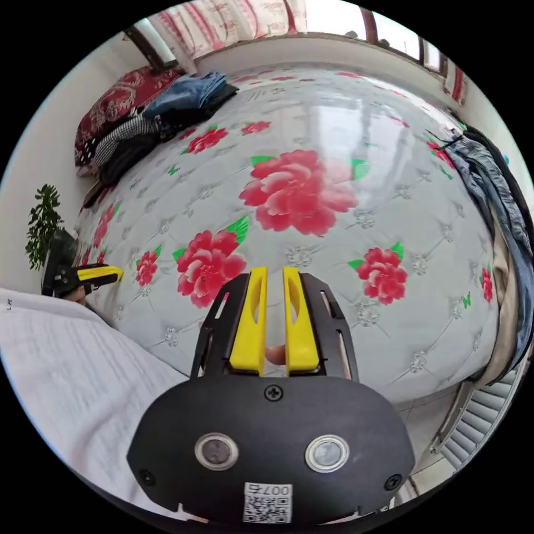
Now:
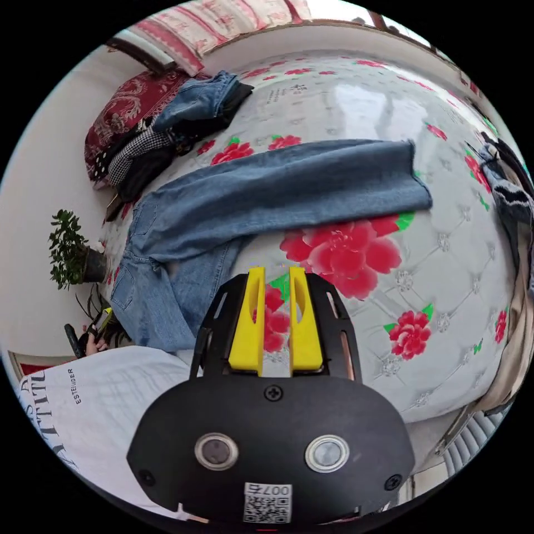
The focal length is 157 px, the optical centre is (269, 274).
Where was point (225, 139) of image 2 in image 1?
[205, 127]
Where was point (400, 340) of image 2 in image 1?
[372, 280]
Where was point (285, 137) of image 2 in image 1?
[257, 123]
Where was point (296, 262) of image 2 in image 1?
[253, 207]
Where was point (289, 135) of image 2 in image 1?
[261, 121]
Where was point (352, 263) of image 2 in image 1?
[308, 204]
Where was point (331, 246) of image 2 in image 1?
[287, 192]
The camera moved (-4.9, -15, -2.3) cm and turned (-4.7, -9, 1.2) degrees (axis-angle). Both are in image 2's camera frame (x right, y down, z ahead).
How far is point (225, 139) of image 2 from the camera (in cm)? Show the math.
Same point in image 1: (205, 127)
Lens distortion: too large to triangulate
Depth ≈ 53.5 cm
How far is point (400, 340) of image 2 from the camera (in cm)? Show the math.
Same point in image 1: (372, 280)
Lens distortion: too large to triangulate
Depth ≈ 24.0 cm
